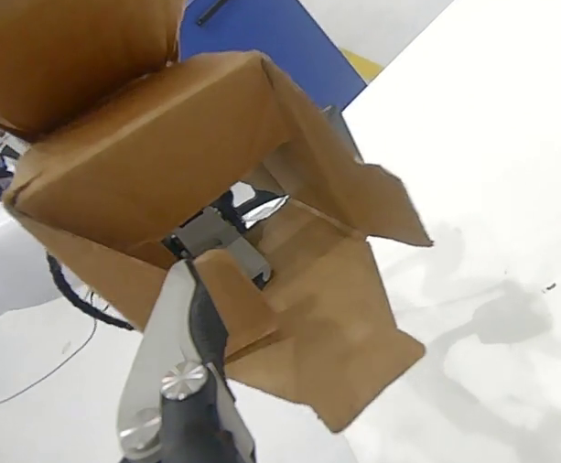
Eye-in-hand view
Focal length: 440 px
| closer to viewer the spot at pixel (48, 357) vs the spot at pixel (371, 277) | The spot at pixel (371, 277). |
| Euclidean distance the carton at (155, 146) to the spot at pixel (48, 357) | 314.6cm. |
| camera distance difference the spot at pixel (523, 26) vs the carton at (155, 146) | 35.4cm. |
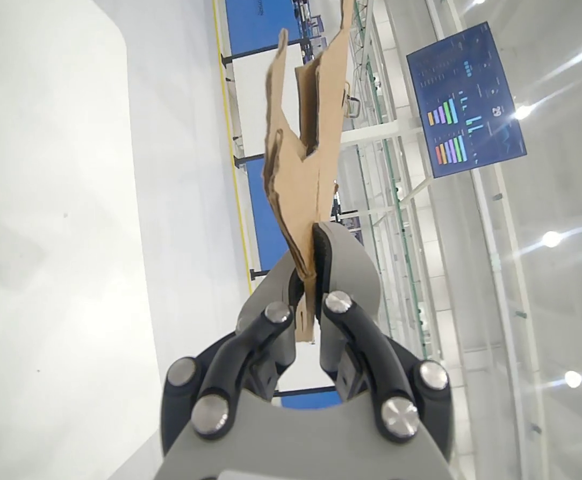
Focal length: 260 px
| closer to viewer the spot at pixel (114, 294) vs the spot at pixel (473, 98) | The spot at pixel (114, 294). |
| Euclidean distance the spot at pixel (116, 49) to the spot at pixel (216, 23) | 434.6cm. |
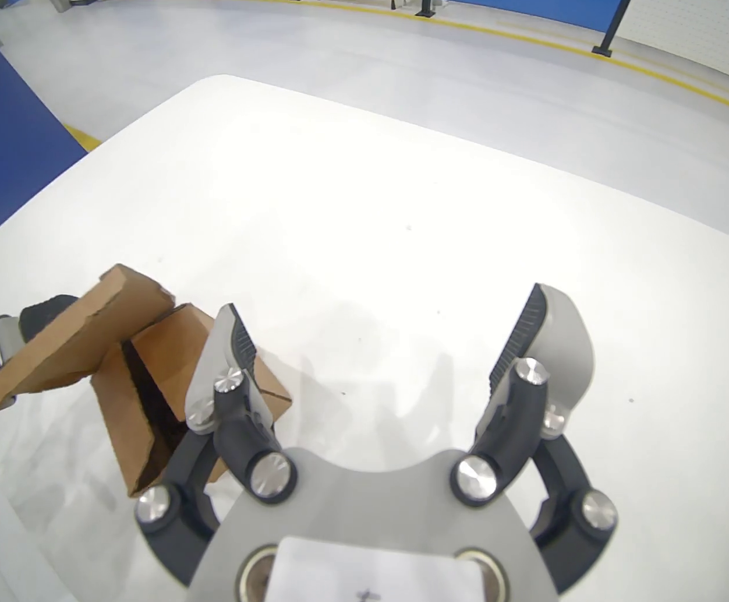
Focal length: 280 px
| closer to viewer the spot at pixel (572, 39) vs the white label at (366, 582) | The white label at (366, 582). |
| Euclidean distance the spot at pixel (174, 75) to the white label at (366, 582) | 308.5cm. |
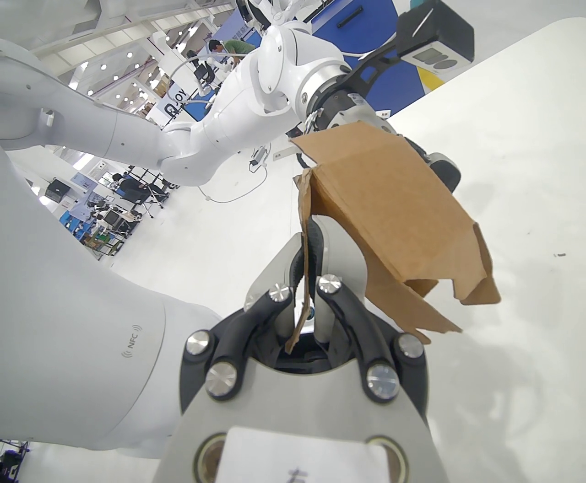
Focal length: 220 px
| closer to viewer the spot at pixel (332, 65) vs the carton at (388, 206) | The carton at (388, 206). |
| Euclidean distance the carton at (388, 206) to the spot at pixel (332, 65) | 23.2cm. |
